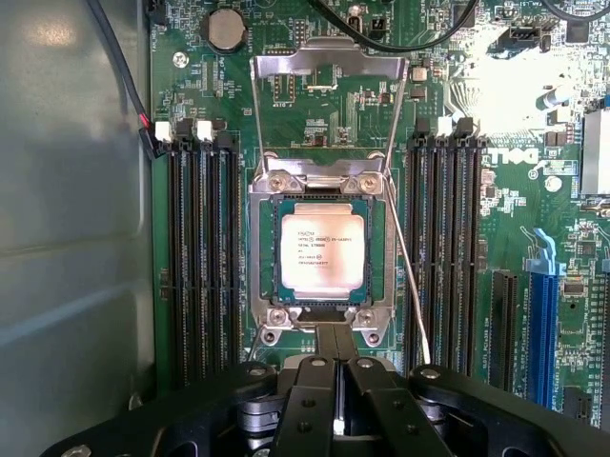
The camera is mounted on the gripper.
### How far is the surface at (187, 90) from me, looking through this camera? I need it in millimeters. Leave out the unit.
198

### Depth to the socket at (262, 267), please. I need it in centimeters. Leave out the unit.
20.1

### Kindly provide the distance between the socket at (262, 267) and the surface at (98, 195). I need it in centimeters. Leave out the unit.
8.5

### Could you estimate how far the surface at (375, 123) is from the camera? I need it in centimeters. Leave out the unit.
19.7

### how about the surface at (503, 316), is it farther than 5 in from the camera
yes

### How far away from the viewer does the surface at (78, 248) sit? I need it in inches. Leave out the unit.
5.6

